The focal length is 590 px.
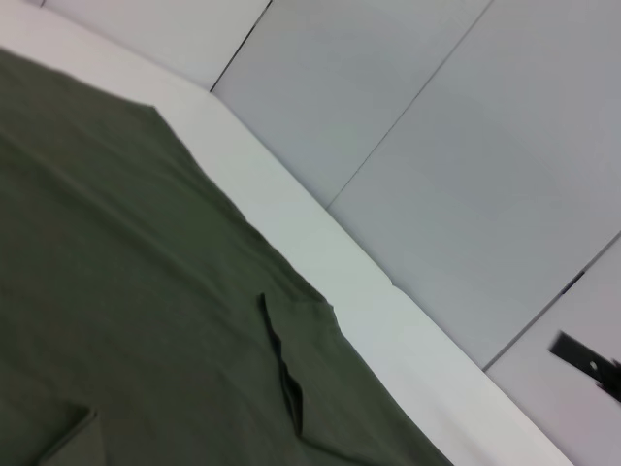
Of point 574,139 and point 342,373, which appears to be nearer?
point 342,373

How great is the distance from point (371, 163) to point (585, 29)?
36.4 cm

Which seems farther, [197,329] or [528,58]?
[528,58]

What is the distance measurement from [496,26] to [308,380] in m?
0.669

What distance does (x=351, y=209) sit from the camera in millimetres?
1008

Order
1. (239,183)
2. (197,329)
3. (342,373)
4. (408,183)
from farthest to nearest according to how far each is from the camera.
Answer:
(408,183)
(239,183)
(342,373)
(197,329)

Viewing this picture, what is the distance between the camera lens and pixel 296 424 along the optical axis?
424 mm

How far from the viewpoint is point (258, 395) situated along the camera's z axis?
42.2 centimetres

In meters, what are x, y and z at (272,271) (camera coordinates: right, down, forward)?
(-0.034, 0.037, 0.636)

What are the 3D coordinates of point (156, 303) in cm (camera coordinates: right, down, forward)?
(-10.7, 4.9, 43.2)

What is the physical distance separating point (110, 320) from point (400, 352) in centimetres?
40.3

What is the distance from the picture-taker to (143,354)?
37.2 centimetres

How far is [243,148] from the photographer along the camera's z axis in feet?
3.270

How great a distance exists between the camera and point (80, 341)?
1.132 ft

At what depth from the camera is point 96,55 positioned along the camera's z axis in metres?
0.867

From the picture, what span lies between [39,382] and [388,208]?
73.8 cm

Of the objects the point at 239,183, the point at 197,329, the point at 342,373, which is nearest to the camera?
the point at 197,329

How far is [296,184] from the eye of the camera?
103.4 centimetres

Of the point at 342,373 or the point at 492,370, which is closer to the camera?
the point at 342,373

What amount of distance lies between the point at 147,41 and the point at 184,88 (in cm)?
9.8

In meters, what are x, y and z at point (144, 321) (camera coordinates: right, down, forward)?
(-0.109, 0.058, 0.403)

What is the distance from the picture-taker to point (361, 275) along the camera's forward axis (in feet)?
2.808

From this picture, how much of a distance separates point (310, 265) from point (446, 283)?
274 millimetres
